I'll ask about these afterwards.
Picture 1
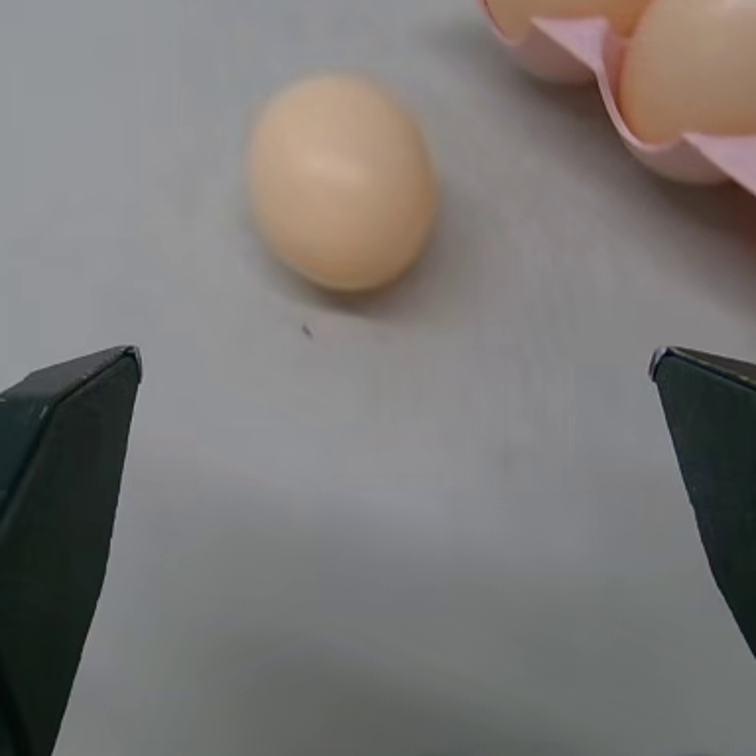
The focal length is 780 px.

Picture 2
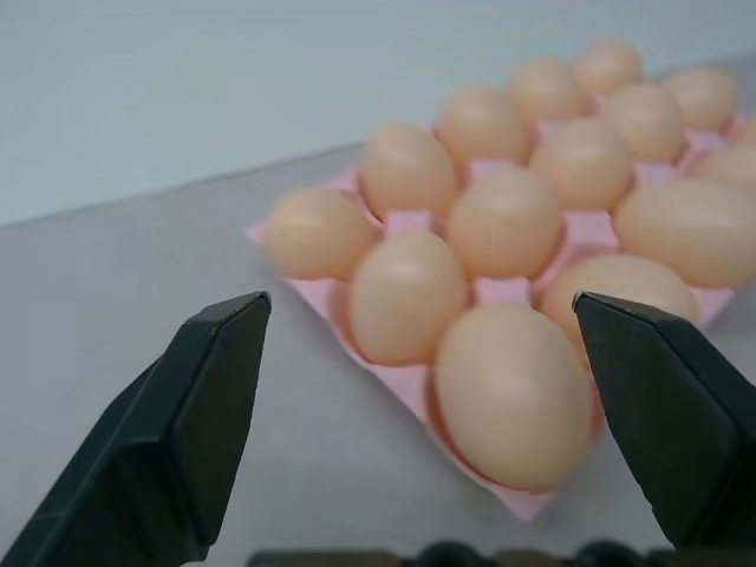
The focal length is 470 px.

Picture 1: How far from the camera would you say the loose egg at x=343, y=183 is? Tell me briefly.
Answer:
The depth is 15.0 cm.
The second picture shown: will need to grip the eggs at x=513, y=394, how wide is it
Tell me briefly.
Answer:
Approximately 3.9 cm.
